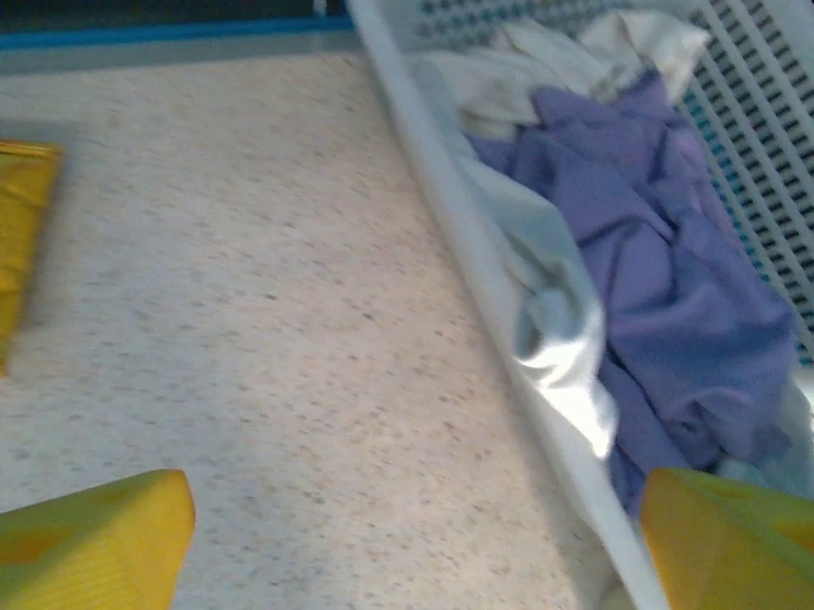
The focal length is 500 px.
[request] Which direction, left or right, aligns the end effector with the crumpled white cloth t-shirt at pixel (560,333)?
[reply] Right.
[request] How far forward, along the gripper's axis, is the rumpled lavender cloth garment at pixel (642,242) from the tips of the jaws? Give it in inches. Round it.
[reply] 7 inches.
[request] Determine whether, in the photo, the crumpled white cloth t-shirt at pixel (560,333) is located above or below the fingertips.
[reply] Above.
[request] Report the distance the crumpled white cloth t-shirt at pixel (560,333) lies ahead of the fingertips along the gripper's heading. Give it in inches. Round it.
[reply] 3 inches.
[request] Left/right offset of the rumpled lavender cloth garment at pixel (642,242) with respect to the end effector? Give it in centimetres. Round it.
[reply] 12 centimetres to the right.
